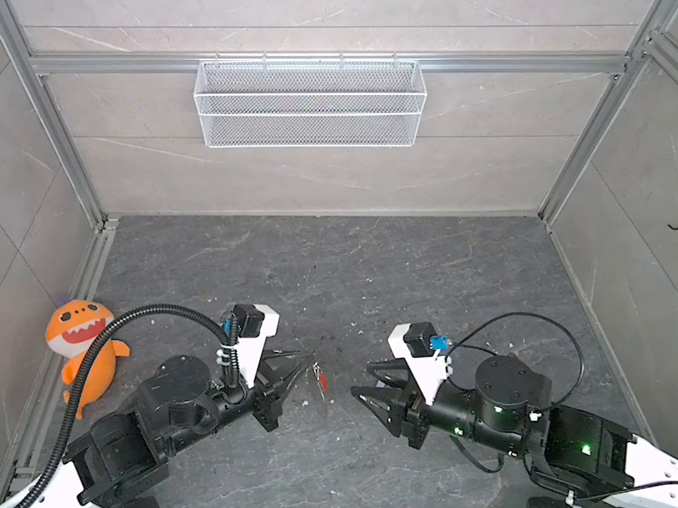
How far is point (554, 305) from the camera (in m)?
1.058
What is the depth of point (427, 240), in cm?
118.4
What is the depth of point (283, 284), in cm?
109.1
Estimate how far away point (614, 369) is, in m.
1.009
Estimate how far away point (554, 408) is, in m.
0.529
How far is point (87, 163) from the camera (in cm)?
115.0
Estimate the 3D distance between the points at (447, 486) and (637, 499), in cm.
40.3
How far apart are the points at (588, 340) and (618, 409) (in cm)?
15.0
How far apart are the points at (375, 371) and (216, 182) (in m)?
0.708
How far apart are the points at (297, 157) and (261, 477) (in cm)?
69.6
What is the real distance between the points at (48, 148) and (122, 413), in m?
0.773
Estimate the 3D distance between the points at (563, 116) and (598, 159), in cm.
14.5
